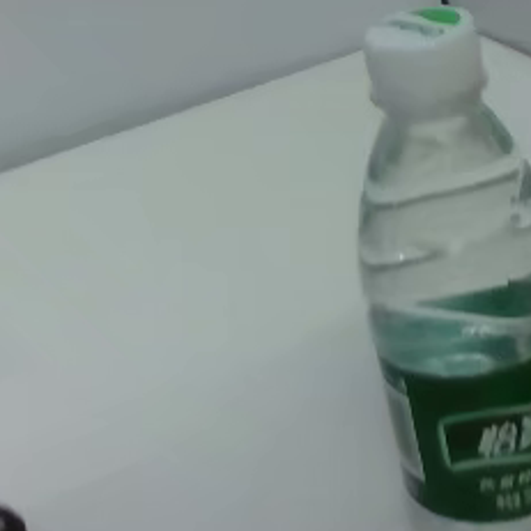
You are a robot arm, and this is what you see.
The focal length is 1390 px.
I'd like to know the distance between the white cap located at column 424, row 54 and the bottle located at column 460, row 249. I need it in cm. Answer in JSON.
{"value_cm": 5.7}
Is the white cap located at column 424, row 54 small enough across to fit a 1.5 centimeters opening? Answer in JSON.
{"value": false}
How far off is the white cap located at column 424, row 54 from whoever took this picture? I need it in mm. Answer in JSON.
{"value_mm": 365}
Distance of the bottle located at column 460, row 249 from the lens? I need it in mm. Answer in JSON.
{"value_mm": 384}
